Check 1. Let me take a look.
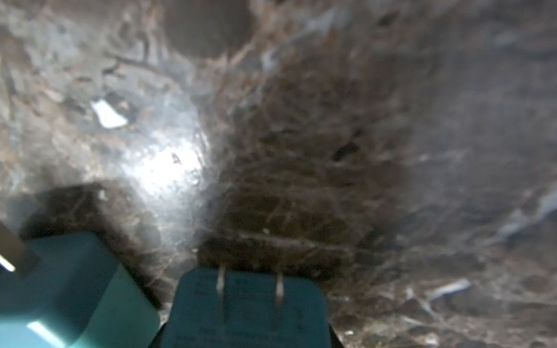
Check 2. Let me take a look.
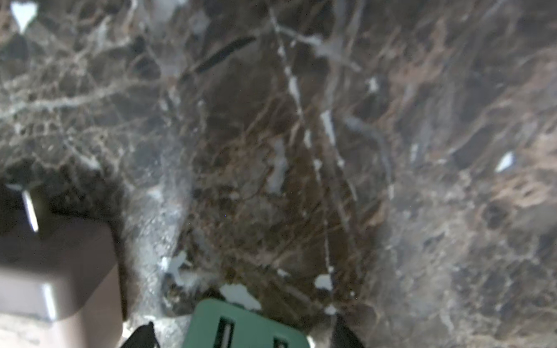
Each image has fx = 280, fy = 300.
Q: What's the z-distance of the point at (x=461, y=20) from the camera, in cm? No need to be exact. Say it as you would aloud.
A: Seven centimetres
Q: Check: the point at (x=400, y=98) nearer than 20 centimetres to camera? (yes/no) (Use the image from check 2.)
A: Yes
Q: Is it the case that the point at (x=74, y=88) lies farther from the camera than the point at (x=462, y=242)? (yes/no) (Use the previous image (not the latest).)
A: No
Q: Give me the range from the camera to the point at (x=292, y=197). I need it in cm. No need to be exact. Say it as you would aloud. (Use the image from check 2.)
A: Eight centimetres
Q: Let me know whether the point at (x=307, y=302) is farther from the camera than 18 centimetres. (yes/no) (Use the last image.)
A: No
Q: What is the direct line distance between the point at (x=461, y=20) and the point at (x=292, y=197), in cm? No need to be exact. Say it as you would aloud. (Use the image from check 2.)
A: Five centimetres
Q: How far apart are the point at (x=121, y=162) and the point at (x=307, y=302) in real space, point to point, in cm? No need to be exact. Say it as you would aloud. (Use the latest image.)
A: Seven centimetres
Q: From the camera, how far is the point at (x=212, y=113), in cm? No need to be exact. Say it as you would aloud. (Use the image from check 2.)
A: Seven centimetres
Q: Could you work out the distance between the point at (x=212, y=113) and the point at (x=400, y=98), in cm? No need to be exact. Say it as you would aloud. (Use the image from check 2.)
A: Five centimetres
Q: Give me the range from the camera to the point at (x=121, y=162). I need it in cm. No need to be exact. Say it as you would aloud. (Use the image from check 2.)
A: Eight centimetres
